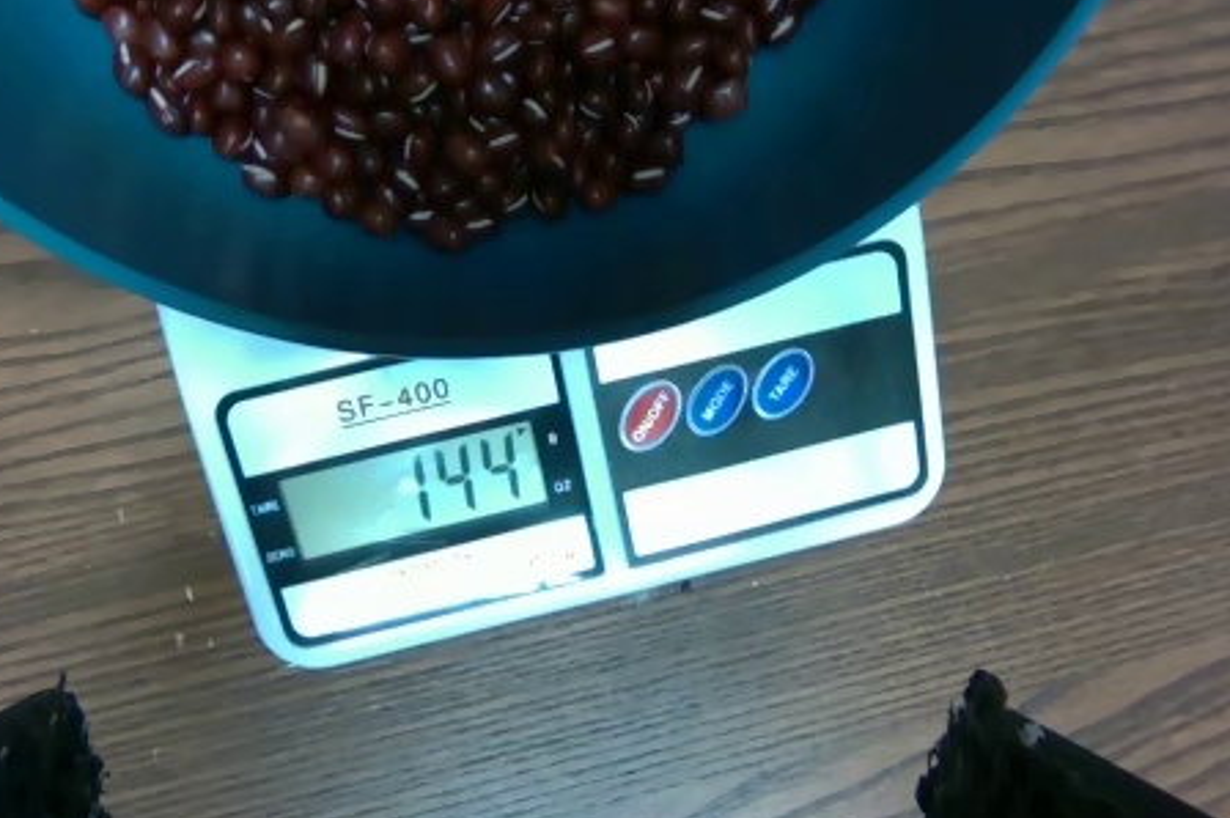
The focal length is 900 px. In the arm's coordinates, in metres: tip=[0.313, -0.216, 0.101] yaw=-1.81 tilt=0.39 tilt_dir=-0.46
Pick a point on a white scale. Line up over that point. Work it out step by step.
White scale: pixel (459, 495)
Where the gripper would land: (489, 555)
Gap right in the image ~ -0.006 m
Gap up in the image ~ 0.014 m
Image right, in the arm's axes = (cos(yaw), sin(yaw)) = (cos(-1.81), sin(-1.81)) = (-0.237, -0.972)
Image up, in the arm's axes = (-sin(yaw), cos(yaw)) = (0.972, -0.237)
Move = gap right * image right + gap up * image up = -0.006 * (-0.237, -0.972) + 0.014 * (0.972, -0.237) = (0.015, 0.003) m
New position = tip + move = (0.313, -0.216) + (0.015, 0.003) = (0.328, -0.213) m
Distance to move = sqrt(0.015**2 + 0.003**2) = 0.015 m
Lined up already (within 0.02 m)? 0.015 < 0.02, so yes
